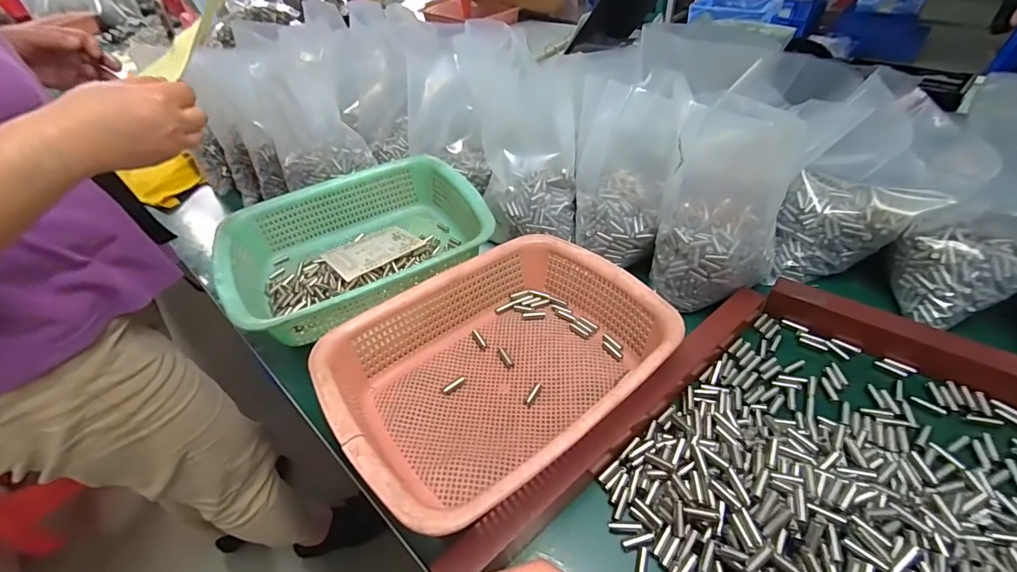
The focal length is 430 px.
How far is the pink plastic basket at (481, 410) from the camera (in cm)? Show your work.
Opposite edges: (354, 469), (621, 267)
Physical size ≈ 31.4 cm
Size in pixels = √((621 − 354)² + (469 − 267)²) = 335 px
Distance = focal length × physical size / size in pixels = 430 × 31.4 / 335 = 40.3 cm
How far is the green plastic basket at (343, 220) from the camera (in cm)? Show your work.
Opposite edges: (221, 305), (469, 181)
Physical size ≈ 34.1 cm
Size in pixels = √((469 − 221)² + (305 − 181)²) = 277 px
Distance = focal length × physical size / size in pixels = 430 × 34.1 / 277 = 52.9 cm
